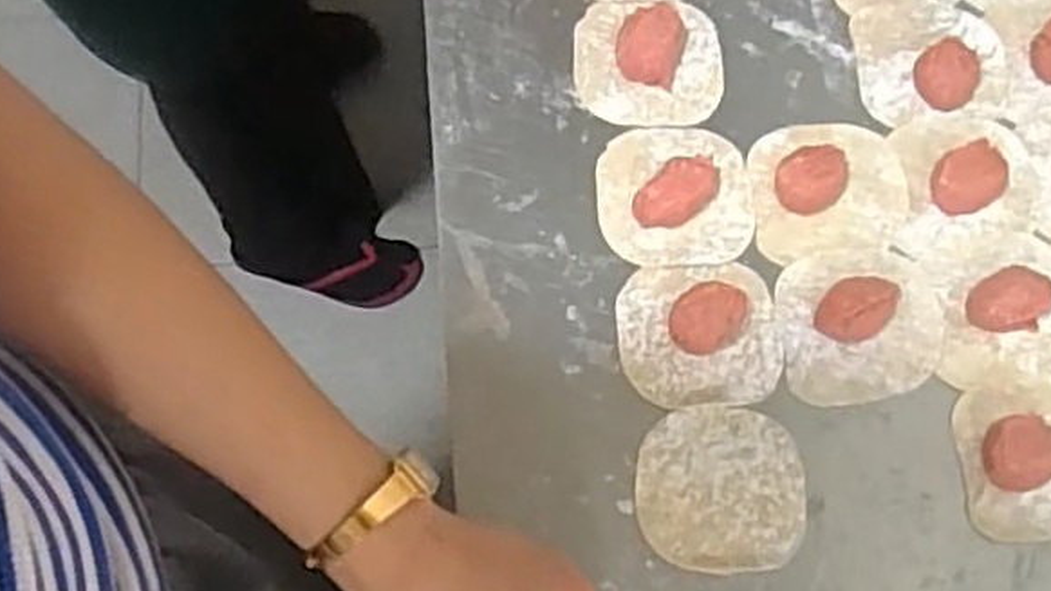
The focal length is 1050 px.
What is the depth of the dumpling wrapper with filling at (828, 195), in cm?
52.6
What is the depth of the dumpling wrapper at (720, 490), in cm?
48.6
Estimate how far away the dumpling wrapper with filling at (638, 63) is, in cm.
55.4
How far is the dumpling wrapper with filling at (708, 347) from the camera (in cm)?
50.0
